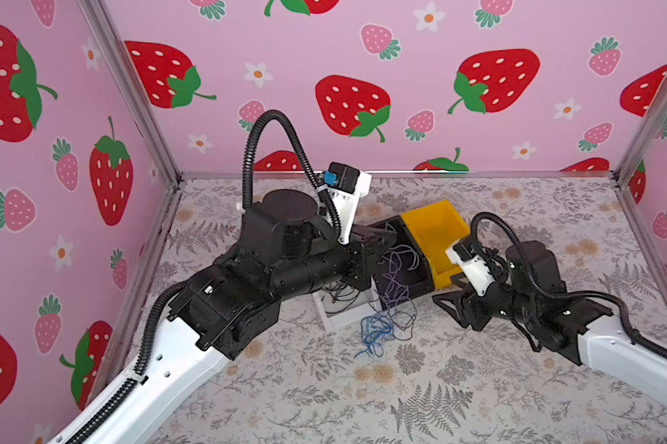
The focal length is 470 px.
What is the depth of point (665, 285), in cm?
107.8
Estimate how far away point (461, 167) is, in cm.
126.3
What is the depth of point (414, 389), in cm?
88.5
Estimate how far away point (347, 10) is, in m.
0.940
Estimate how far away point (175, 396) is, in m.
0.438
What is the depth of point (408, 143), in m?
1.190
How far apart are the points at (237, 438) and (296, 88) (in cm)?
73.0
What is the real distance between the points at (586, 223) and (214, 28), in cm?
94.3
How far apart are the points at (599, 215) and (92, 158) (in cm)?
113.4
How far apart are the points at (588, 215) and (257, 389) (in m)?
0.858
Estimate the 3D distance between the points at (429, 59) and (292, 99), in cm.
32.6
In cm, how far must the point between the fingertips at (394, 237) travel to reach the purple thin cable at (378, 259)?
4.6
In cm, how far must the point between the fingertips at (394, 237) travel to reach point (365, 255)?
10.7
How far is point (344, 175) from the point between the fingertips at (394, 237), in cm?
13.9
